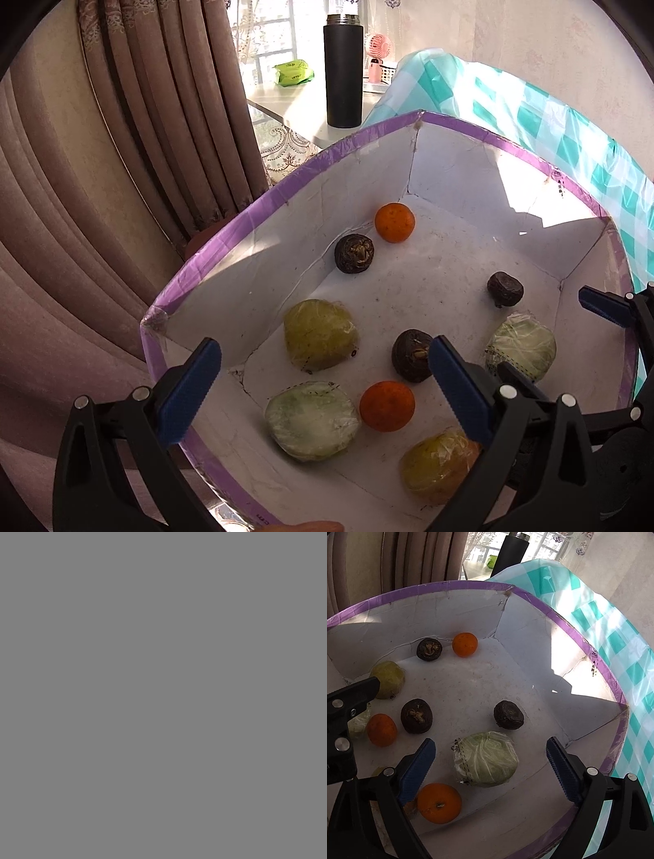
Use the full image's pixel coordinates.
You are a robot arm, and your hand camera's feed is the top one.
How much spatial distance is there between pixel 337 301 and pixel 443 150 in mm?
194

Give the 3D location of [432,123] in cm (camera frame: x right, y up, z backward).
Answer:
(10.9, 15.1, -21.2)

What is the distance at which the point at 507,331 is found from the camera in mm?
160

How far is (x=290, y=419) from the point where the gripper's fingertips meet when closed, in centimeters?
6.4

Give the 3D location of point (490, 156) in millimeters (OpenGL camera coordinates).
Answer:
(169, 116, -200)

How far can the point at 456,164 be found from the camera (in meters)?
0.23

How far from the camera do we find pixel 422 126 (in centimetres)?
22.0

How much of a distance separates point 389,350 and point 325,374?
0.183 ft

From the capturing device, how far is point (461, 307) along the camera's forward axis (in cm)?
20.9

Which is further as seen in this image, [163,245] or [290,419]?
[163,245]

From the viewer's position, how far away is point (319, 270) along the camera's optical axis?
22.8 cm

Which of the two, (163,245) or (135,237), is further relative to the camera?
(163,245)

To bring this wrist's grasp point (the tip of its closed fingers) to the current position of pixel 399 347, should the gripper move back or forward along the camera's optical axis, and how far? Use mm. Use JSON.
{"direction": "forward", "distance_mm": 45}

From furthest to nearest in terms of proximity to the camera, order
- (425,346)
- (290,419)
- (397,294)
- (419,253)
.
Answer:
(419,253) > (397,294) > (425,346) > (290,419)

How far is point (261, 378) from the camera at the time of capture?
18.7 cm

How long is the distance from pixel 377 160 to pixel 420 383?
194 mm

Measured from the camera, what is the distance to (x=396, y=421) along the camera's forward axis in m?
0.14

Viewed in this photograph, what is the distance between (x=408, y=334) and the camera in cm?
18.2

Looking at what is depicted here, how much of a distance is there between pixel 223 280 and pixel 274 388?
100 millimetres

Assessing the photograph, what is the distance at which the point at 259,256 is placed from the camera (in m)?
0.16

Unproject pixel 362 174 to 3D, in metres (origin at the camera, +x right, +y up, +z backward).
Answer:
(0.031, 0.081, -0.205)

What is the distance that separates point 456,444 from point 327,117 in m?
0.49

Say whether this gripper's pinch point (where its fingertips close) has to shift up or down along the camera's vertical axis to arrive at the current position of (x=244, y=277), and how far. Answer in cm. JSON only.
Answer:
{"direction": "up", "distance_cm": 3.0}

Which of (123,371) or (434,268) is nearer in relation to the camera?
(123,371)

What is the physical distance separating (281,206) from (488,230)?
242 millimetres

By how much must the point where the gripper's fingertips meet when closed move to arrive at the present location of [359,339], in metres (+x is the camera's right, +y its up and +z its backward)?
(0.028, -0.023, -0.072)

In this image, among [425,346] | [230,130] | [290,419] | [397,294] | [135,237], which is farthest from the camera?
[230,130]
